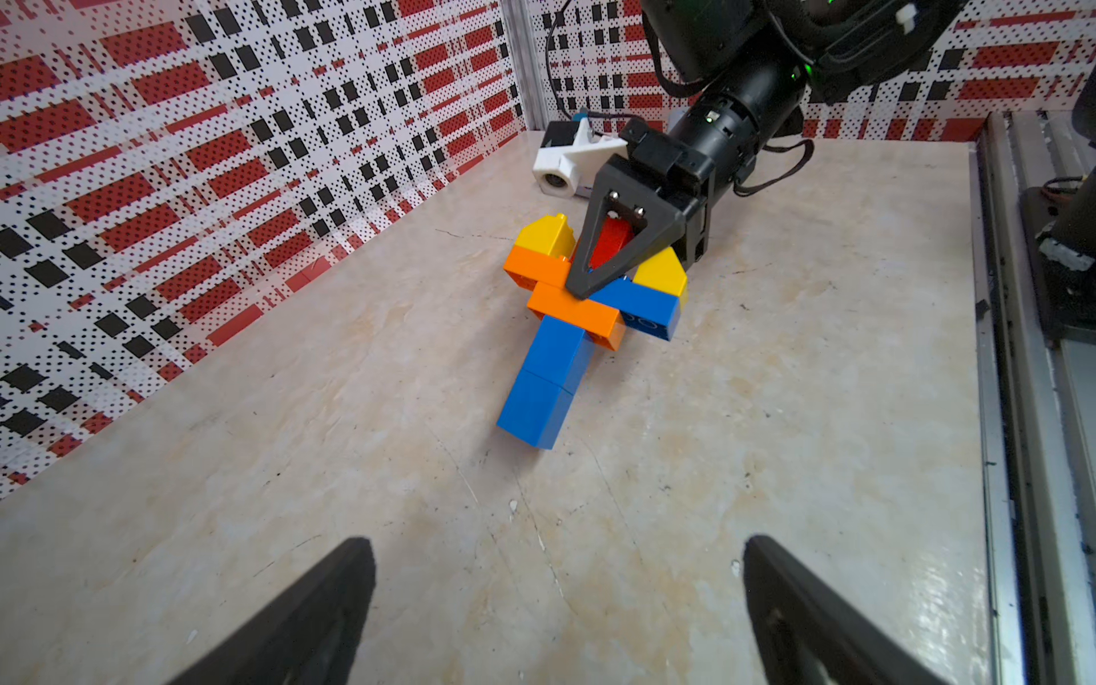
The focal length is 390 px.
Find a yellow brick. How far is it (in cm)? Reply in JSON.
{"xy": [660, 272], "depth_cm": 24.4}
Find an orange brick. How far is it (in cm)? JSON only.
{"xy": [531, 267], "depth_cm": 27.4}
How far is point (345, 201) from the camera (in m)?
0.61
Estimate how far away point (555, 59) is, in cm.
77.5
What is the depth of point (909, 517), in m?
0.22
